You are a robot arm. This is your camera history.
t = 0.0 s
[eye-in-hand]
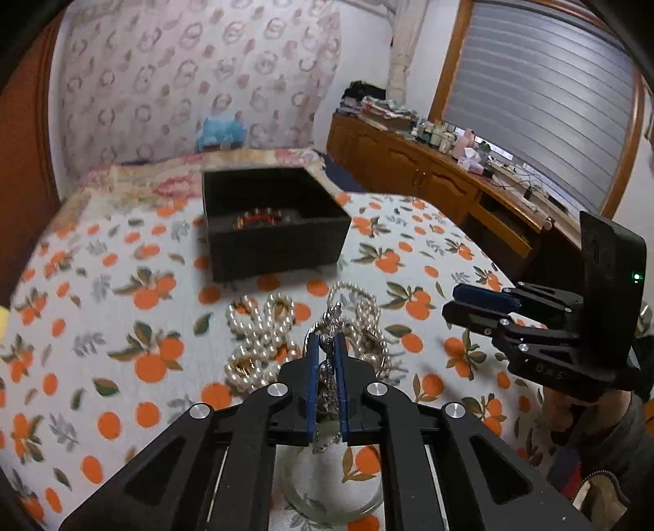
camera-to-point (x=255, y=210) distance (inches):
12
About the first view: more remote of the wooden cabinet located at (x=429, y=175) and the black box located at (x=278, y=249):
wooden cabinet
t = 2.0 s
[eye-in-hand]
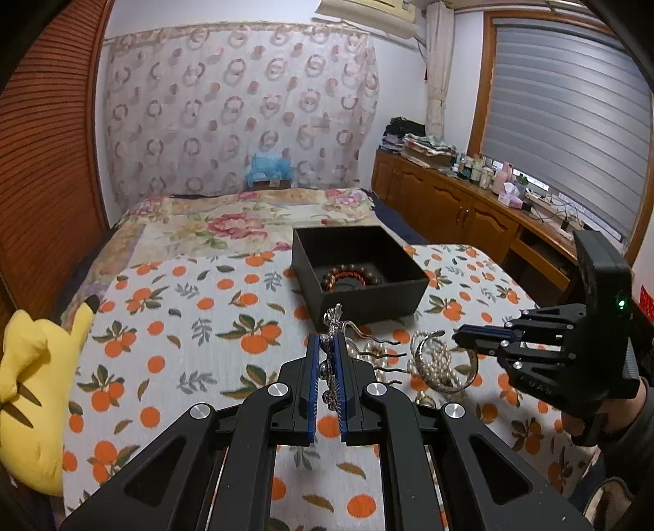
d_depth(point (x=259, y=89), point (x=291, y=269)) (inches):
46
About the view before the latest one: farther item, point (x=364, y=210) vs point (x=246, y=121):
point (x=246, y=121)
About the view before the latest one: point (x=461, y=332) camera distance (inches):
9
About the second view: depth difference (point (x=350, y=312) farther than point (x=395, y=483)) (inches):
8
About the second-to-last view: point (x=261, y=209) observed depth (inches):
12
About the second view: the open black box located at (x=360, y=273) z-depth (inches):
13
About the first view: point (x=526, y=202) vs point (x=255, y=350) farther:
point (x=526, y=202)
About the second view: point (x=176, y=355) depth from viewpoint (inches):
8
